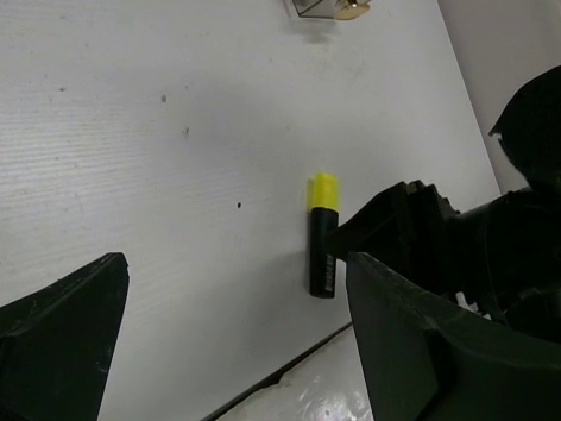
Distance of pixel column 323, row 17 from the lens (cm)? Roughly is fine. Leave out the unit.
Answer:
48
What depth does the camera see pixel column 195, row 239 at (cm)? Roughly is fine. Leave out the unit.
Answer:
31
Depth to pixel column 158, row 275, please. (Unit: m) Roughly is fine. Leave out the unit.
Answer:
0.29
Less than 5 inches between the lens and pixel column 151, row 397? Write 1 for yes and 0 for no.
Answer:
0
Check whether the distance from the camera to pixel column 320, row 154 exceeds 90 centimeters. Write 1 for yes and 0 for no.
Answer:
0
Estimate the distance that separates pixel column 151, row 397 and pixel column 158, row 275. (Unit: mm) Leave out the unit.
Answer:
71
